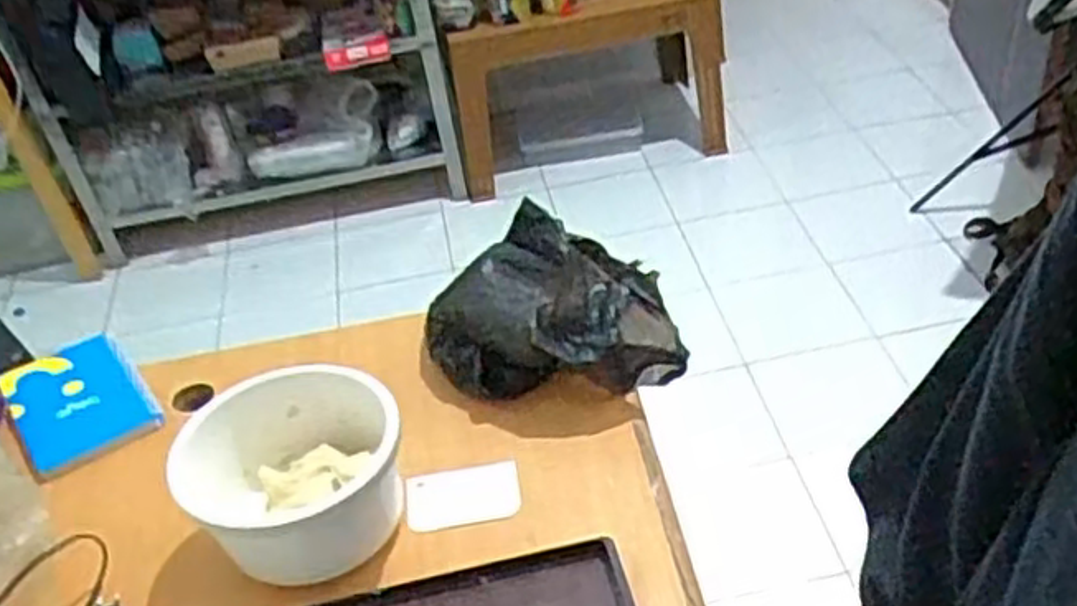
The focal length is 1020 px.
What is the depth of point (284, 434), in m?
0.93
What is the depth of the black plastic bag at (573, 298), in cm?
110.3
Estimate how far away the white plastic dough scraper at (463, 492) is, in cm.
102.6
